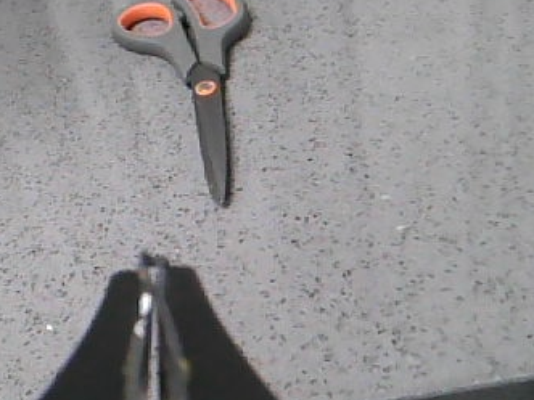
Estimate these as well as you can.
[request] Determine if the end effector, advanced 200 mm along its pointing direction, would still be short of the scissors at column 187, row 55.
[reply] Yep
[request] Do we move right or left to line up with the scissors at column 187, row 55?
[reply] Right
